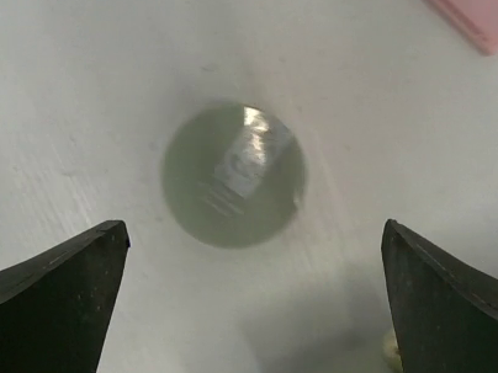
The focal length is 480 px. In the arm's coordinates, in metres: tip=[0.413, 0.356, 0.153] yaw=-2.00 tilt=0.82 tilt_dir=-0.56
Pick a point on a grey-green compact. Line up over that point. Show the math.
Grey-green compact: pixel (234, 174)
Spot straight below the gripper: (235, 197)
Error right in the image ≈ 0.000 m
Error up in the image ≈ 0.012 m
Image right, in the arm's axes = (cos(yaw), sin(yaw)) = (cos(-2.00), sin(-2.00)) = (-0.416, -0.909)
Image up, in the arm's axes = (-sin(yaw), cos(yaw)) = (0.909, -0.416)
Move = error right × image right + error up × image up = 0.000 × (-0.416, -0.909) + 0.012 × (0.909, -0.416) = (0.011, -0.005) m
Goal = tip + move = (0.413, 0.356) + (0.011, -0.005) = (0.424, 0.351) m
Length of the move = √(0.011² + (-0.005)²) = 0.012 m
Lined up before the move (within 0.02 m)? 0.012 < 0.02, so yes
